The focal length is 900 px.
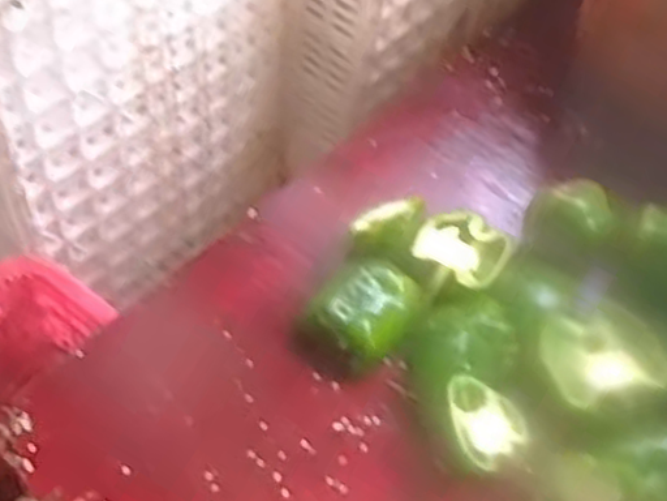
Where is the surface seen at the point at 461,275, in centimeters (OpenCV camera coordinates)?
(10.2, 2.0, 73.3)

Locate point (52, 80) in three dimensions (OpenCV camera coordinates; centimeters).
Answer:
(-23.0, -13.8, 71.5)

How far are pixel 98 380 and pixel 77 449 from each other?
0.058 metres

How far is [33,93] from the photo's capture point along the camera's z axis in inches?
27.82

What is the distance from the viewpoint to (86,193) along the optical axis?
0.825m

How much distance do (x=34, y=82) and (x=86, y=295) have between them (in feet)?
0.601

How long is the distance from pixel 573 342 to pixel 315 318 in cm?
19.8

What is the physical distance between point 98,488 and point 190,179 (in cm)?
39.0

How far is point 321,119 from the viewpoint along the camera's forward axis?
109.1cm

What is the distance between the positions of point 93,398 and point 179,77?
12.55 inches

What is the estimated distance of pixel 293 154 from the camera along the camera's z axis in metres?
1.096

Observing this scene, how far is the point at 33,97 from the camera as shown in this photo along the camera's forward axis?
70.9 centimetres

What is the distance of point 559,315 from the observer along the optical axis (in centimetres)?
72.0

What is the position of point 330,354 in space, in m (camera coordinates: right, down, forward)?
(-0.004, 0.082, 0.711)

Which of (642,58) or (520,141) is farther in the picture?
(520,141)

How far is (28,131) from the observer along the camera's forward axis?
721 mm

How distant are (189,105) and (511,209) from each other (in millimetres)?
323

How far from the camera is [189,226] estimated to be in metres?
0.997

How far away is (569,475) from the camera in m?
0.611
